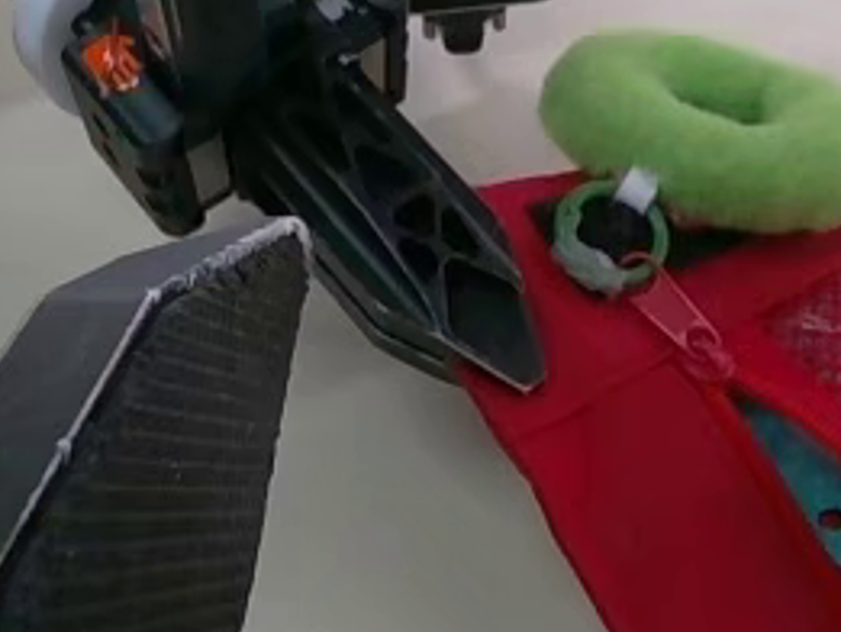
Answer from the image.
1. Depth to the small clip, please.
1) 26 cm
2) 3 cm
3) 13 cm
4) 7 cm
1)
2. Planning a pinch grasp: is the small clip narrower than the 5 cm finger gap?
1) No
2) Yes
2)
